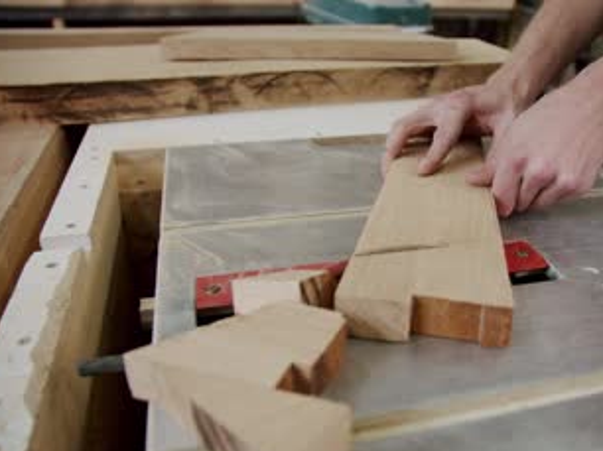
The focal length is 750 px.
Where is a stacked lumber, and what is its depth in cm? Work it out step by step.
Location: (308, 46)
Endpoints: (162, 46), (454, 46)
Apparent size = 454 - 162 = 292 px
Physical size ≈ 49.1 cm
Depth = focal length × physical size / apparent size = 750 × 49.1 / 292 = 126.1 cm
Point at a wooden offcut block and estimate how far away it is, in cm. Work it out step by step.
Location: (255, 394)
Endpoints: (133, 351), (349, 440)
Apparent size = √((349 - 133)² + (440 - 351)²) = 234 px
Physical size ≈ 17.3 cm
Depth = focal length × physical size / apparent size = 750 × 17.3 / 234 = 55.4 cm
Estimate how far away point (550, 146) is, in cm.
78.1
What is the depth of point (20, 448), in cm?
54.7
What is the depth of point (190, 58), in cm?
125.5
